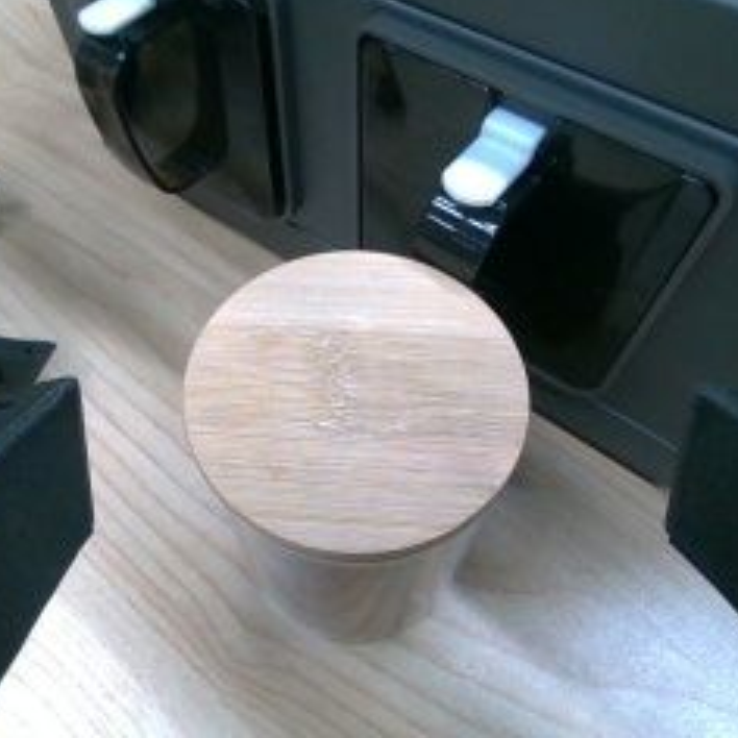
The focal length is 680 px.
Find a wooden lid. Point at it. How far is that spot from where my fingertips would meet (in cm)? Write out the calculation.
Where the fingertips would meet: pixel (371, 402), depth ≈ 11.2 cm
Wooden lid: pixel (358, 398), depth ≈ 13.2 cm
Ahead = object depth - fingertip depth = 13.2 - 11.2 = 2.0 cm
Right of the fingertips ≈ -0.1 cm
Down from the fingertips ≈ 0.1 cm
Total distance = √(ahead² + right² + down²) = √(2.0² + (-0.1)² + 0.1²) = 2.0 cm
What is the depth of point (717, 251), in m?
0.13
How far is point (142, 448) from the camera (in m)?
0.22
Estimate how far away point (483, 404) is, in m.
0.13
